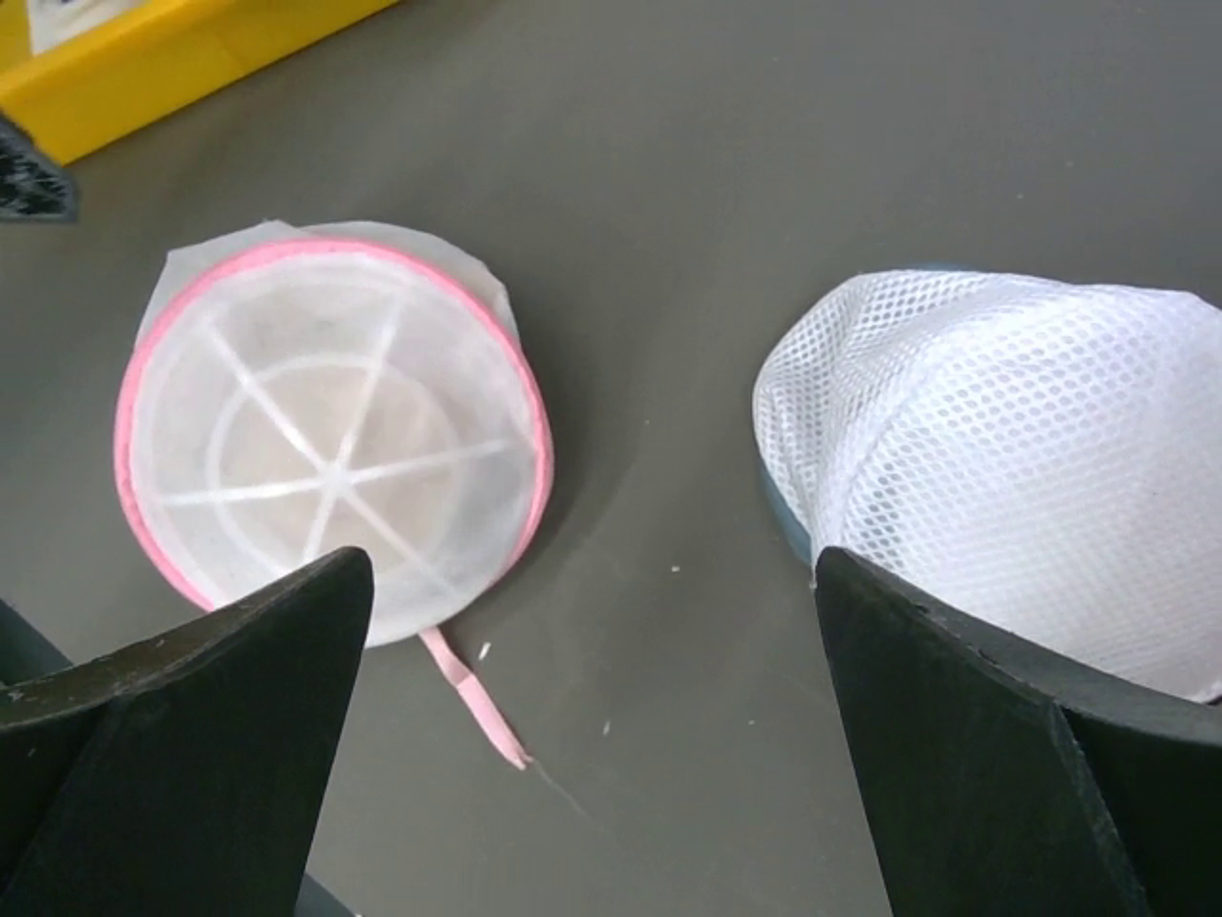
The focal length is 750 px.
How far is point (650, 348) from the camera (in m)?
0.34
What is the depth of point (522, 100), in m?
0.38
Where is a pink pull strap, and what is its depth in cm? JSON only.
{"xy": [466, 698], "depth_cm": 32.1}
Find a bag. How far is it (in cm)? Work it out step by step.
Location: (325, 440)
Edge pixels: (116, 468), (544, 503)
Span in the image = sqrt((544 - 116)^2 + (503 - 468)^2) = 429 px
Physical span: about 15.6 cm
Distance = focal length * physical span / span in the image = 750 * 15.6 / 429 = 27.3 cm
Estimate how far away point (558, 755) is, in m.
0.31
